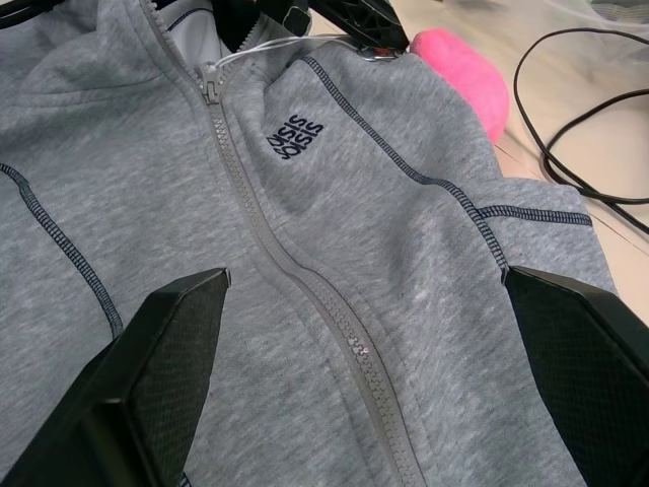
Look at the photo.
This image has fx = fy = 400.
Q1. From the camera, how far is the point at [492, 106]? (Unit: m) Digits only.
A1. 0.281

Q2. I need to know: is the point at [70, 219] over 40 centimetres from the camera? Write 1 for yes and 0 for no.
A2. 0

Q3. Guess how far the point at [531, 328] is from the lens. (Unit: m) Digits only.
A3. 0.089

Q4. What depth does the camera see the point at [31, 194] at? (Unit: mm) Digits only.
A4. 209

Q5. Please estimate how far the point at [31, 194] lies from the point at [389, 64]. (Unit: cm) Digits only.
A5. 21.7

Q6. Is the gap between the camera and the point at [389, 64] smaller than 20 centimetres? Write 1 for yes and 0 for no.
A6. 0

